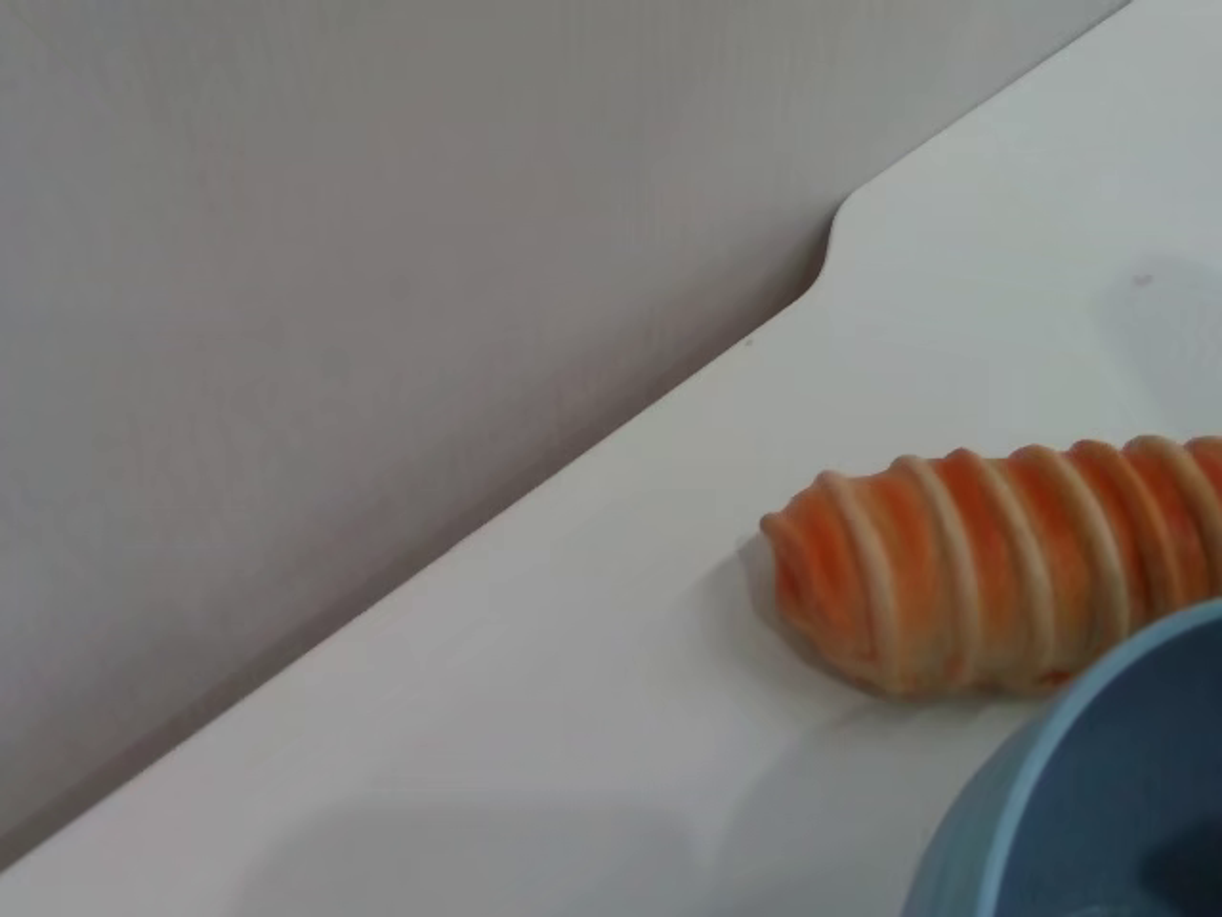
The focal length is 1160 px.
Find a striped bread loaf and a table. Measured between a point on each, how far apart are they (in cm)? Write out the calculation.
Striped bread loaf: pixel (993, 566), depth ~ 28.0 cm
Table: pixel (478, 726), depth ~ 29.6 cm
Offset across the image ~ 13.2 cm
Depth offset = 29.6 - 28.0 = 1.6 cm
Total distance = sqrt(offset across the image**2 + depth offset**2) = sqrt(13.2**2 + 1.6**2) = 13.3 cm
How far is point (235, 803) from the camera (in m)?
0.28
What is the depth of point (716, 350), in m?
0.43
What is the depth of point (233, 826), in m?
0.28
